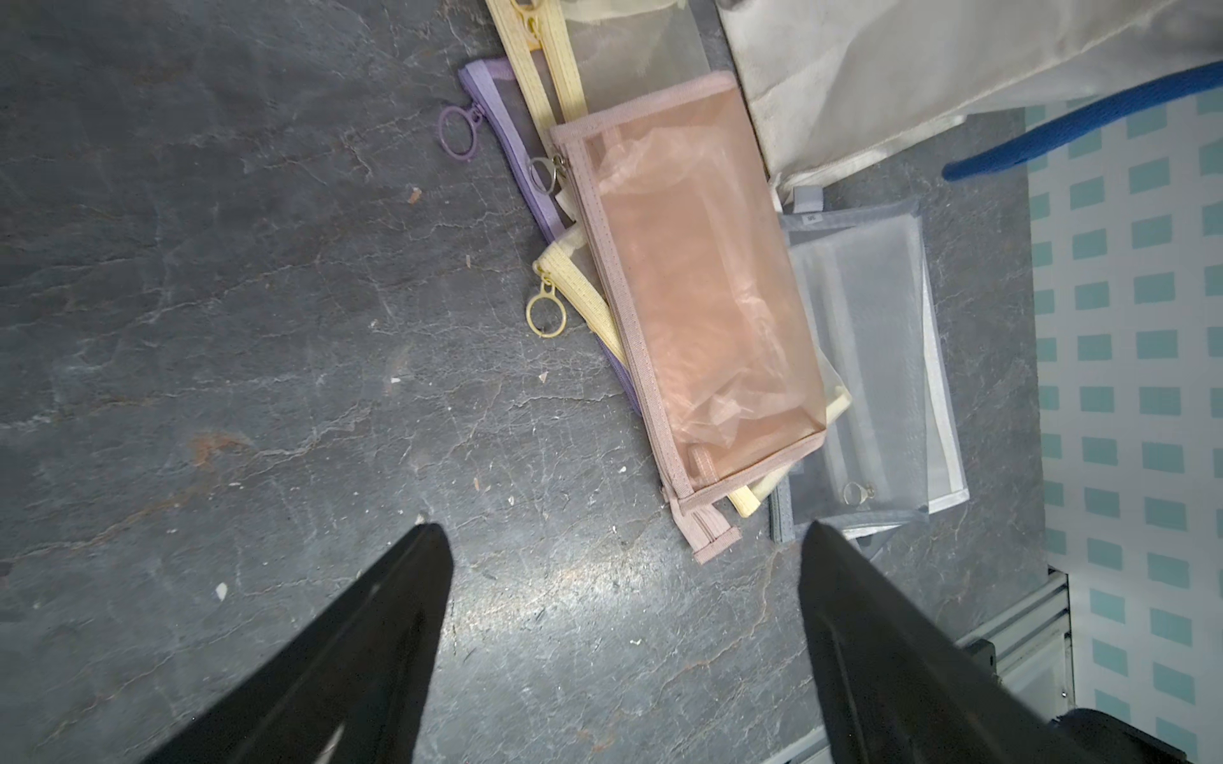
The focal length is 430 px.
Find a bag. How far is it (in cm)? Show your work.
Location: (660, 160)
Opposite edges: (639, 98), (762, 476)
Size in the image = √((762 − 639)² + (476 − 98)²) = 398 px
Real size ≈ 22.4 cm
Distance = focal length × real size ÷ size in the image = 430 × 22.4 ÷ 398 = 24.2 cm
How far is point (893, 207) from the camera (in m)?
0.307
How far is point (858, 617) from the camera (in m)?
0.073
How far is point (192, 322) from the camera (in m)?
0.184
